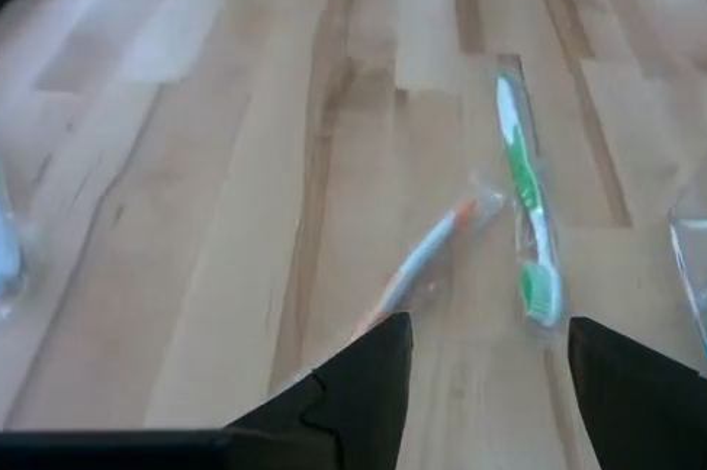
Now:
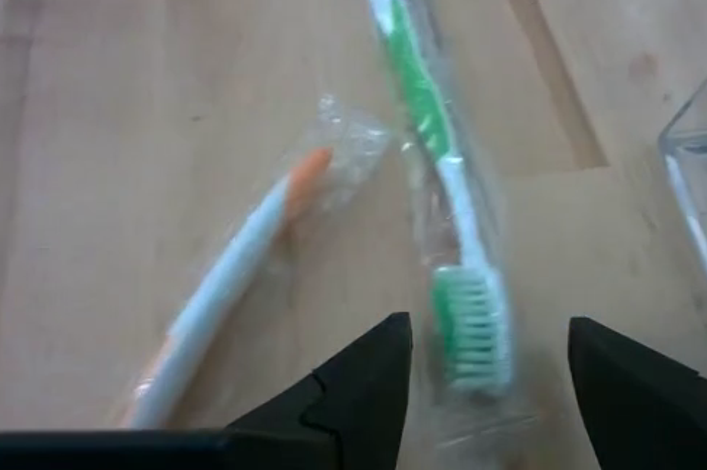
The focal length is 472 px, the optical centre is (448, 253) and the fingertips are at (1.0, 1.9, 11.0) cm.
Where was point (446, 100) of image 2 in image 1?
[538, 182]
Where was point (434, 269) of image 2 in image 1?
[523, 262]
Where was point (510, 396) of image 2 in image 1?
[554, 326]
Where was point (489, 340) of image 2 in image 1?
[548, 297]
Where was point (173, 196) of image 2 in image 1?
[398, 215]
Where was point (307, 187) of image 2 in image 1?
[462, 218]
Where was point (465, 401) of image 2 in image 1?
[530, 323]
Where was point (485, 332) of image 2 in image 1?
[546, 294]
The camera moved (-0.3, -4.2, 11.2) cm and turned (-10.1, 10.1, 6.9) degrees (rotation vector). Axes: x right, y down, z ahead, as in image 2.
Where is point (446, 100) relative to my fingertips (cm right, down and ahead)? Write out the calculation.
Same point in image 1: (538, 182)
Lens distortion: small, but the parallax is too slight for a reliable depth
Estimated depth ~ 15.1 cm
Right of the camera = (x - centre x) * depth / focal length = (446 - 448) * 15.1 / 472 = -0.1 cm
Down from the camera = (y - centre y) * depth / focal length = (100 - 253) * 15.1 / 472 = -4.9 cm
Offset = (right, down, depth) - fingertips = (-0.1, -4.9, 15.1) - (1.0, 1.9, 11.0) = (-1.1, -6.8, 4.1) cm
Between the fingers? no
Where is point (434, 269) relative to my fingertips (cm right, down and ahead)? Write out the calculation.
Same point in image 1: (523, 262)
Lens distortion: small
With the camera's turn undone = (523, 262) rotated by (10.1, -10.1, -6.9) degrees = (435, 174)
Disparity in y = 174 - 269 = -95 px
Pixels from centre = 174 - 253 = -79 px
Depth = (focal length * move down - pixels from centre * move ahead) / disparity = (472 * (-4.2) - (-79) * 11.2) / (-95) = (-1982.4 - (-884.8)) / (-95) = -1097.6 / (-95) = 11.6 cm
Right of the camera = (x - centre x) * depth / focal length = (434 - 448) * 11.6 / 472 = -0.3 cm
Down from the camera = (y - centre y) * depth / focal length = (269 - 253) * 11.6 / 472 = 0.4 cm
Offset = (right, down, depth) - fingertips = (-0.3, 0.4, 11.6) - (1.0, 1.9, 11.0) = (-1.3, -1.5, 0.6) cm
Between the fingers? maybe
